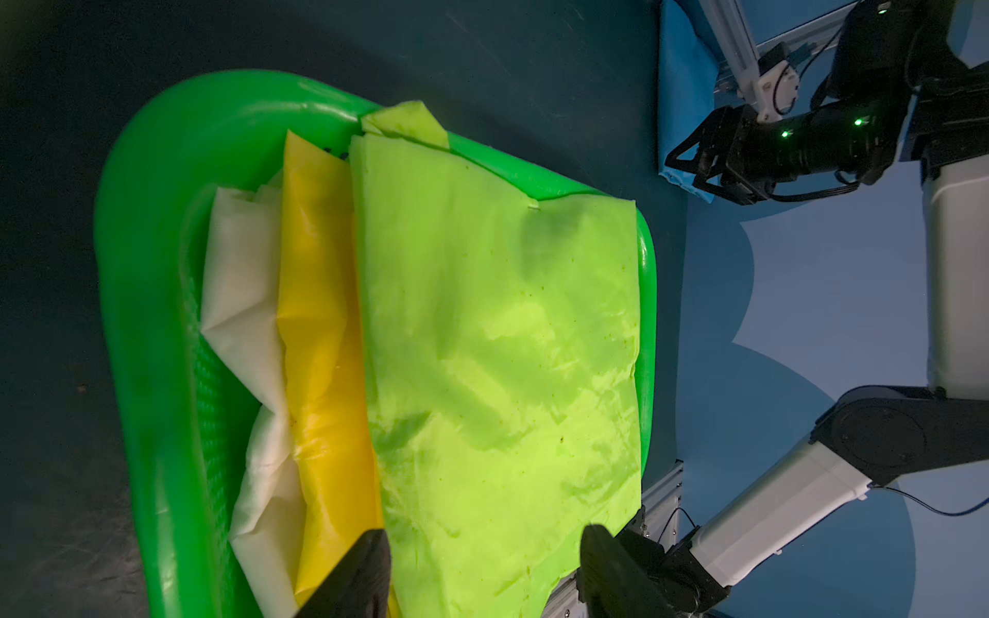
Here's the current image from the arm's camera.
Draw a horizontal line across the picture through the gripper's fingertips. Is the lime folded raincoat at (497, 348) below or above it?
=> above
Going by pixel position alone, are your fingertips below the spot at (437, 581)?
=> no
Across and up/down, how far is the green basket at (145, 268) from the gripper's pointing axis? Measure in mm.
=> 102 to the left / 55 up
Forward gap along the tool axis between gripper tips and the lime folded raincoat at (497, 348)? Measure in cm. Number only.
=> 8.7
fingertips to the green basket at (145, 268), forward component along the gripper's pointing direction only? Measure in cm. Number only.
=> 3.6
